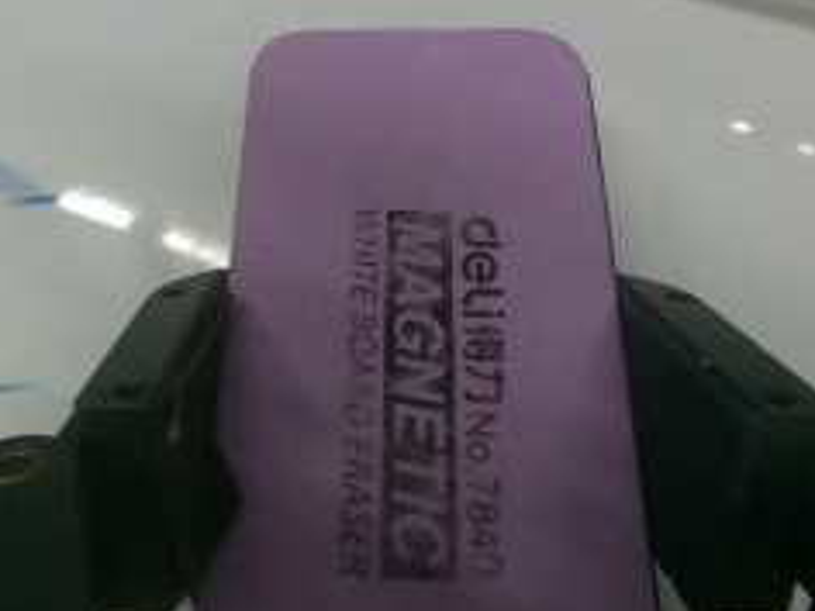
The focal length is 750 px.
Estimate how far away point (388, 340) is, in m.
0.084
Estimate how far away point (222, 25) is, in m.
0.151
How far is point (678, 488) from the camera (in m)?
0.074
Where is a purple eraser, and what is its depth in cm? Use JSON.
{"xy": [429, 578], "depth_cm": 7.5}
